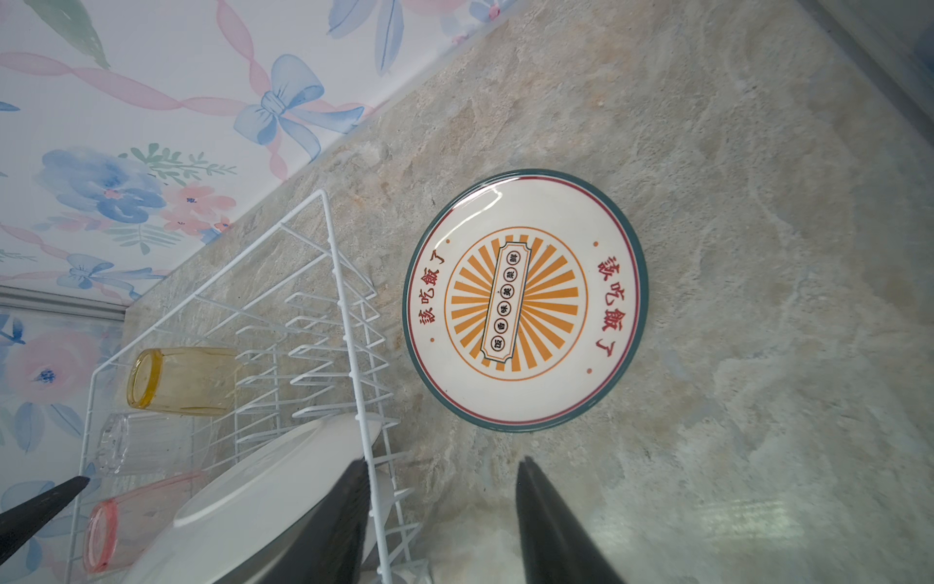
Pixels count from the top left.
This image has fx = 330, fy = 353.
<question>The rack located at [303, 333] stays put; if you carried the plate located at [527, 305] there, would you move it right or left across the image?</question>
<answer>left</answer>
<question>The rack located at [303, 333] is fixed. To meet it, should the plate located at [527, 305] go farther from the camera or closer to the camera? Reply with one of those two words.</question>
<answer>farther</answer>
